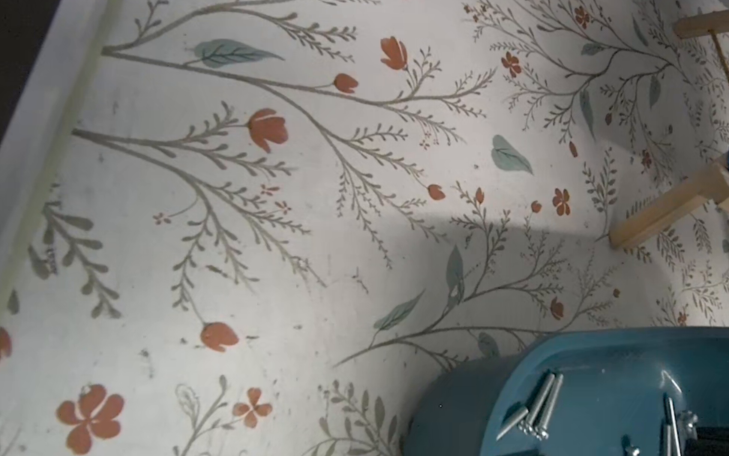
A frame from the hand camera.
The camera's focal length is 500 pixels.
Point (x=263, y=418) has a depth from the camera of 7 inches.
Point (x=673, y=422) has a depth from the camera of 11 inches.
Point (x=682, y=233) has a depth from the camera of 13 inches.
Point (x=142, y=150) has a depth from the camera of 7 inches.
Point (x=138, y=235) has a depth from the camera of 7 inches.
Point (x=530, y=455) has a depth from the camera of 9 inches.
